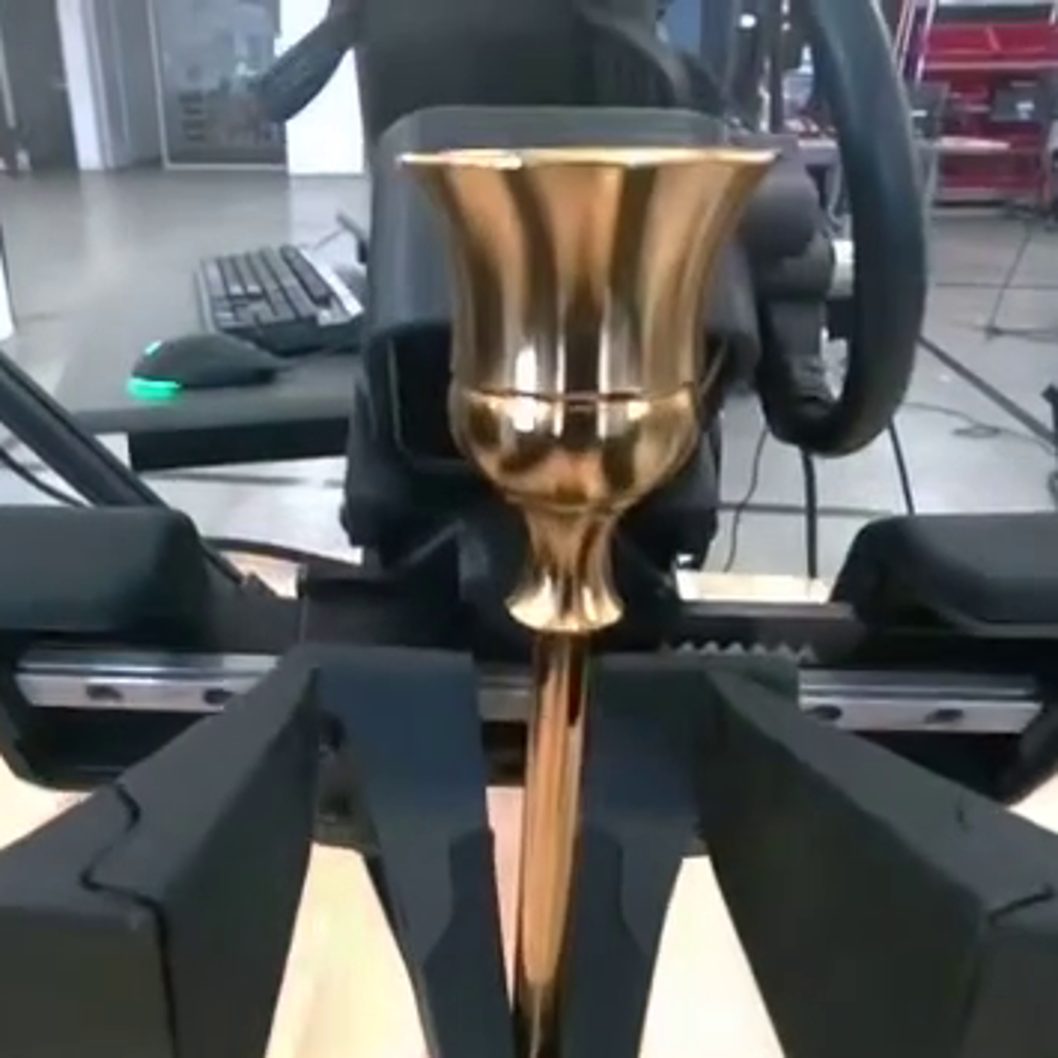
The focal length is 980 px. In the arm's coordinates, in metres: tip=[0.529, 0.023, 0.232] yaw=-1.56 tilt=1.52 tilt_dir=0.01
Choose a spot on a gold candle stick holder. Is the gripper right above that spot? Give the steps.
Gold candle stick holder: pixel (588, 227)
Spot straight below the gripper: (509, 709)
Offset right in the image ~ 0.005 m
Offset up in the image ~ -0.002 m
Image right, in the arm's axes = (cos(yaw), sin(yaw)) = (cos(-1.56), sin(-1.56)) = (0.011, -1.000)
Image up, in the arm's axes = (-sin(yaw), cos(yaw)) = (1.000, 0.011)
Move = offset right * image right + offset up * image up = 0.005 * (0.011, -1.000) + (-0.002) * (1.000, 0.011) = (-0.002, -0.005) m
New position = tip + move = (0.529, 0.023) + (-0.002, -0.005) = (0.527, 0.018) m
Length of the move = sqrt((-0.002)**2 + (-0.005)**2) = 0.005 m
Lined up (within 0.02 m)? 0.005 < 0.02, so yes
